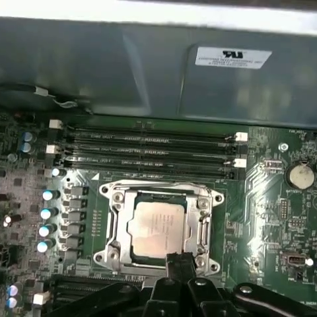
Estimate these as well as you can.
So is the cpu at (x=158, y=226) further from the camera than 42 cm, would you say?
Options: No | Yes

No

So is pixel (x=131, y=242) further from the camera than 30 cm, would you say?
Options: No | Yes

No

So is pixel (x=181, y=304) further from the camera than 18 cm, would you say?
Options: No | Yes

No

So is pixel (x=11, y=272) further from the camera than 10 cm, would you say?
Options: No | Yes

Yes

So is pixel (x=32, y=45) further from the camera than 4.7 cm, would you say?
Options: No | Yes

Yes

